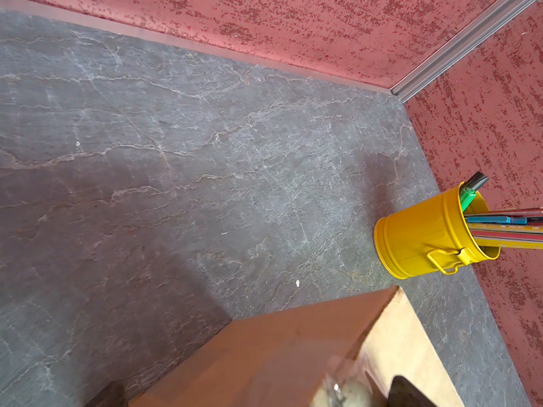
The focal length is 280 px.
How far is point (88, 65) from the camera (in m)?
0.25
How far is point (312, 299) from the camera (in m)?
0.31
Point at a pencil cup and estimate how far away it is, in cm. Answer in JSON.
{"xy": [425, 241], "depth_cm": 34.5}
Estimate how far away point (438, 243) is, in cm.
33.2
